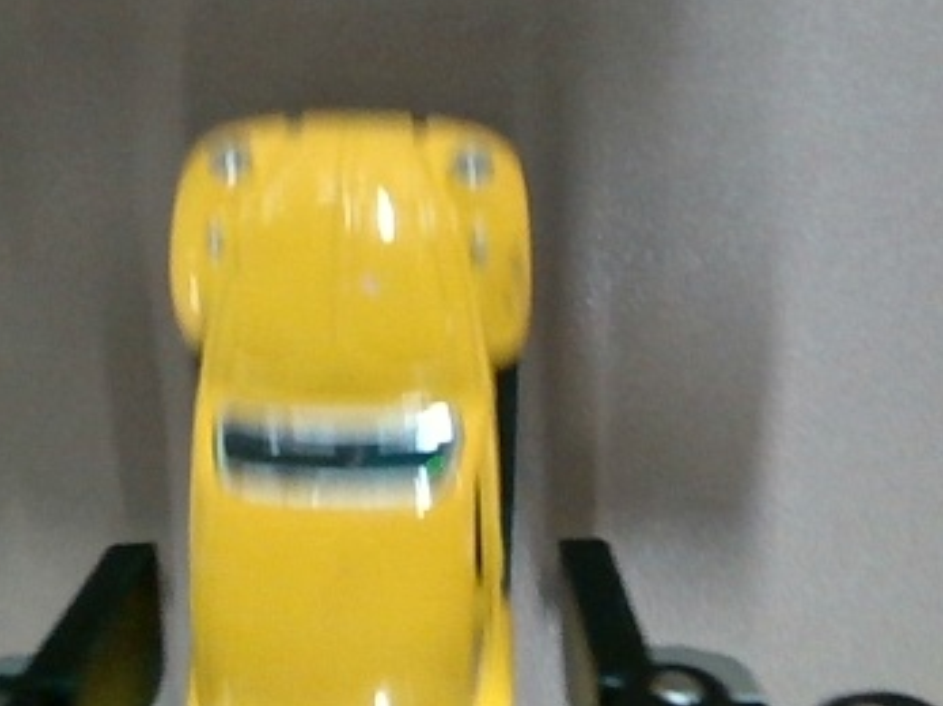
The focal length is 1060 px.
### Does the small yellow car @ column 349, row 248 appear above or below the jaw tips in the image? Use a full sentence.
In the image, the small yellow car @ column 349, row 248 is above the jaw tips.

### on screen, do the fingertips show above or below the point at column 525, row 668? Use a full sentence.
In the frame, the fingertips are above the point at column 525, row 668.

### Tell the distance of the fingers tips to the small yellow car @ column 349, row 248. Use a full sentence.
Distance from the claw tips to the small yellow car @ column 349, row 248 is estimated at 6.8 centimeters.

